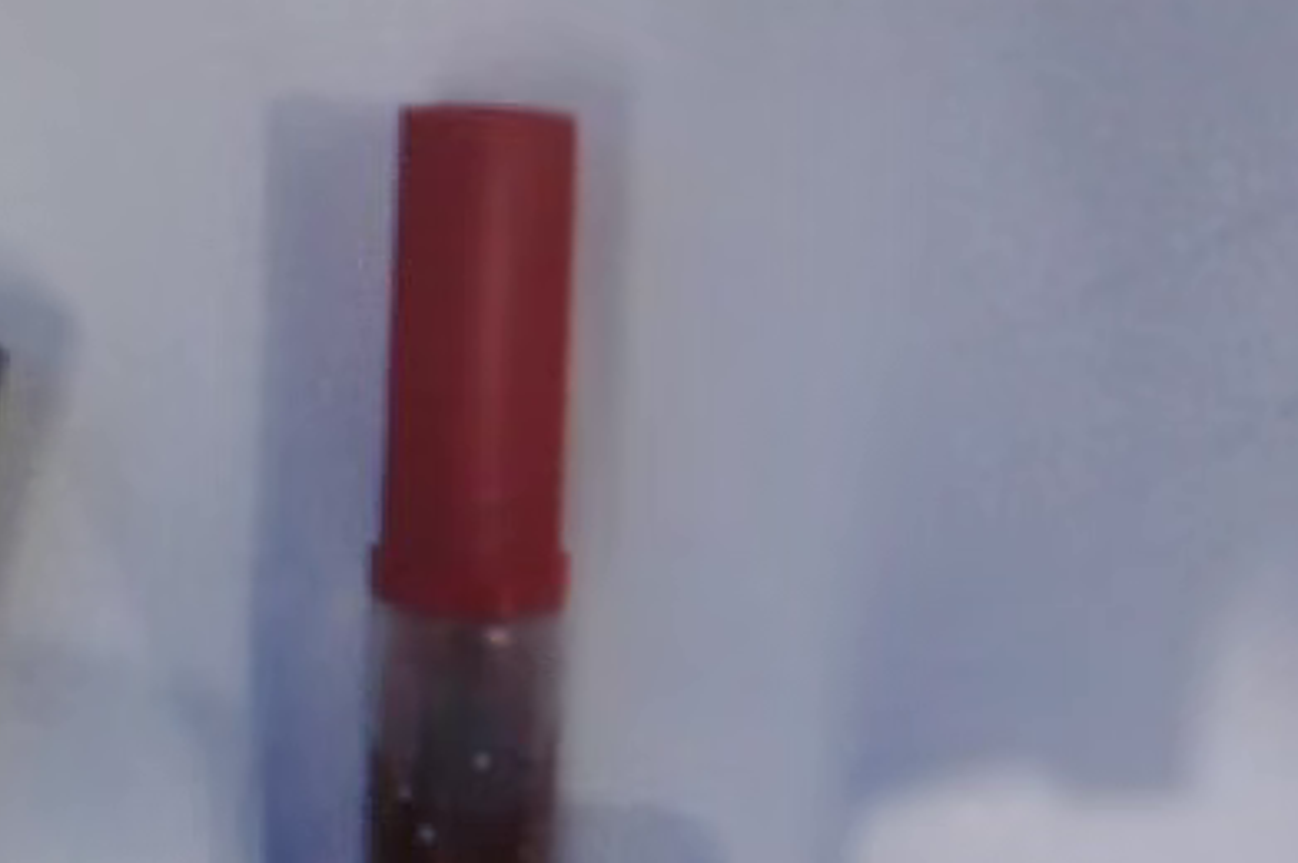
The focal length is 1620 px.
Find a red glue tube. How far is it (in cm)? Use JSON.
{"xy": [469, 575], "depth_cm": 10.9}
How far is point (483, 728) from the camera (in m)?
0.116
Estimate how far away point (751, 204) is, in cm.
11.3
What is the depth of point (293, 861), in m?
0.129
